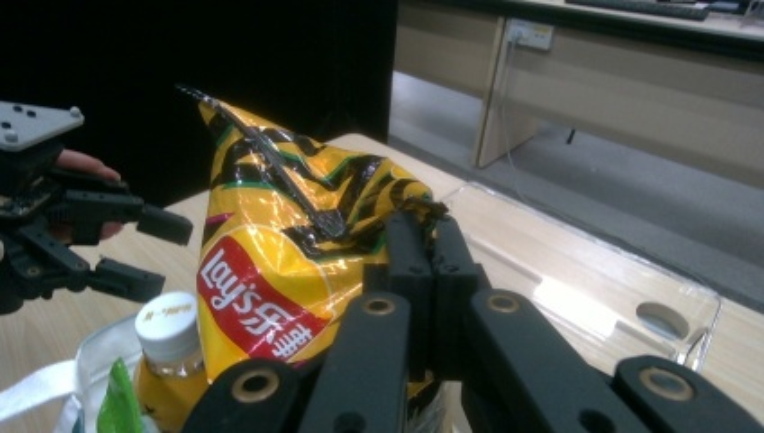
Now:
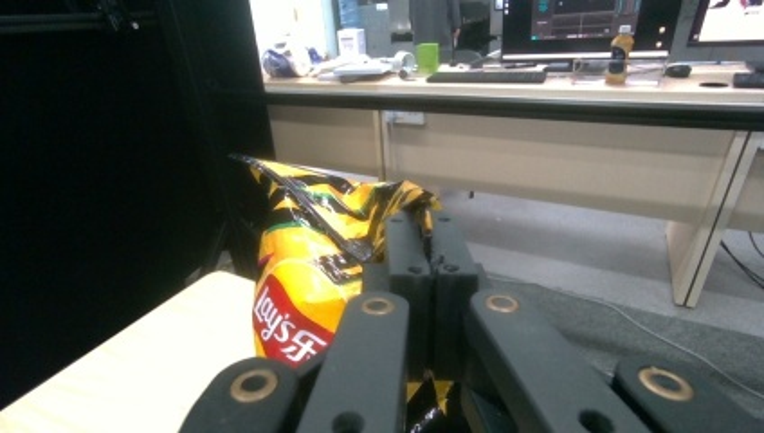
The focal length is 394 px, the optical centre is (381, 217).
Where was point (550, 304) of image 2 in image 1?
hidden
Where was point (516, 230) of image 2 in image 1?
[610, 184]
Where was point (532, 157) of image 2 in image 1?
[659, 105]
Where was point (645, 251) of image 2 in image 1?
[753, 235]
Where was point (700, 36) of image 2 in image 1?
out of view
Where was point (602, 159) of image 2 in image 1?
[745, 120]
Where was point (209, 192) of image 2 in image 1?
[323, 80]
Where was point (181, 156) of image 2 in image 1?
[306, 38]
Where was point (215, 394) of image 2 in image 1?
on the gripper
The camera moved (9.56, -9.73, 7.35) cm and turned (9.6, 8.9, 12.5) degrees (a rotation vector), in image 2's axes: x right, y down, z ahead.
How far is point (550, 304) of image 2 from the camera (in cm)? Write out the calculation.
Match in image 1: hidden, so can't triangulate
Estimated depth ~ 146.3 cm
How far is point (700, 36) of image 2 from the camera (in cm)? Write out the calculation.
Match in image 1: out of view, so can't triangulate
Estimated depth ~ 128.5 cm
